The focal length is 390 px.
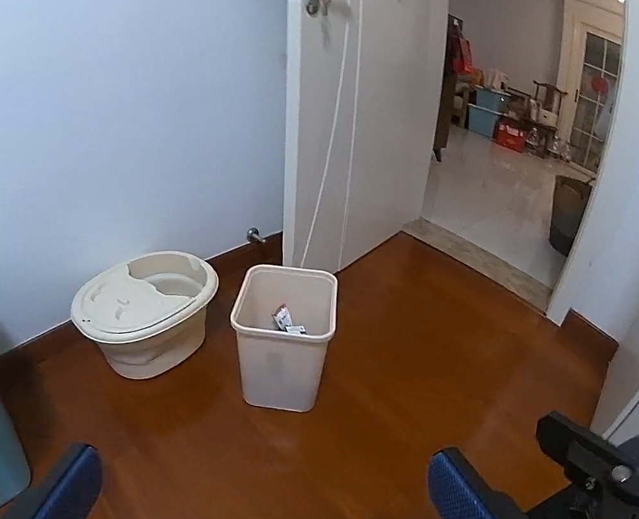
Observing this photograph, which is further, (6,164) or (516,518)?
(6,164)

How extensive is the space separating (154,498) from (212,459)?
0.490 feet

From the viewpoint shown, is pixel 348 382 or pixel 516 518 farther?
pixel 348 382

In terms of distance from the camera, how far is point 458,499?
88 millimetres

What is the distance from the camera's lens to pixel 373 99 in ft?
3.843

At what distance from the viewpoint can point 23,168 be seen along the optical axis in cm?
69.7

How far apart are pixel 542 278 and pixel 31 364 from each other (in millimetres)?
1992

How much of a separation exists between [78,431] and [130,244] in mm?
535

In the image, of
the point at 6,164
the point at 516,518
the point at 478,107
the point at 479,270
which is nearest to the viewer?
the point at 516,518

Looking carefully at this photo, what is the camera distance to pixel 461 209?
2200mm

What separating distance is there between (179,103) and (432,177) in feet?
6.820

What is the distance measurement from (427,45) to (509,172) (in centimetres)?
237.8

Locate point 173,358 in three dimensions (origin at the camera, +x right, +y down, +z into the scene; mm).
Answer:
(-366, 243, 921)

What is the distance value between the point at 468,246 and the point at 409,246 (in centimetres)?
33.2

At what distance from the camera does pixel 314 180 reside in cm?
108.4

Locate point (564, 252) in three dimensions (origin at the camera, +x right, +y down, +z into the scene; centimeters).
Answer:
(139.2, -10.8, 193.5)

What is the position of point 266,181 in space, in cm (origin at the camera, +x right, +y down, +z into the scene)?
(-17.6, -27.3, 134.9)

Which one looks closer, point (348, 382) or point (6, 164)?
point (6, 164)

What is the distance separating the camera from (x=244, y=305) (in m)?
0.834

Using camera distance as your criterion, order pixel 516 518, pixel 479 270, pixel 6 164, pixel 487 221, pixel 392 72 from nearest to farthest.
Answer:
pixel 516 518 < pixel 6 164 < pixel 392 72 < pixel 479 270 < pixel 487 221

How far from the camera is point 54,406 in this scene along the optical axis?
761 mm

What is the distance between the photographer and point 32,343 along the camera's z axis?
859 mm

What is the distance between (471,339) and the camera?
3.826 feet
